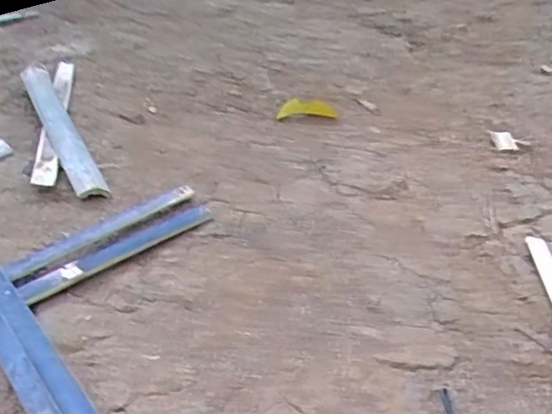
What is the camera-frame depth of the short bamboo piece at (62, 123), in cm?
92.9
